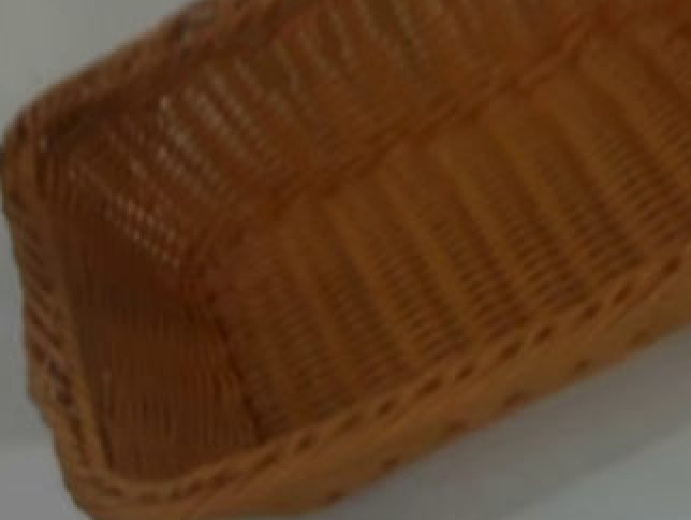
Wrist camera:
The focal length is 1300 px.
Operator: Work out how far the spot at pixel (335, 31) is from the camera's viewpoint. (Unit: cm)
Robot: 47 centimetres.
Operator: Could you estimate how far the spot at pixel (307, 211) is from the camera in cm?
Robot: 50 centimetres.
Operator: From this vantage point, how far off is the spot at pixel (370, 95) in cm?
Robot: 49 centimetres.
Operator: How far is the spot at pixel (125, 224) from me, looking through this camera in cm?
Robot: 48 centimetres.
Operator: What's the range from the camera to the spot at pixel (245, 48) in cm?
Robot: 46 centimetres.
